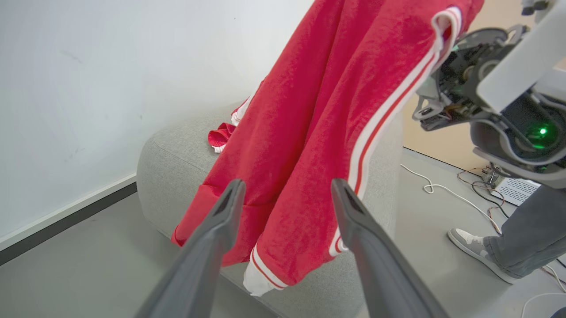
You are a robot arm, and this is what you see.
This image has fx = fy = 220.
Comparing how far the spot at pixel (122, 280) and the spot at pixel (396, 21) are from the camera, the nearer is the spot at pixel (396, 21).
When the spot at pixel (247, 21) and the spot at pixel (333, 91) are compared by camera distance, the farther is the spot at pixel (247, 21).
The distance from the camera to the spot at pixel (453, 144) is 139.7 cm.
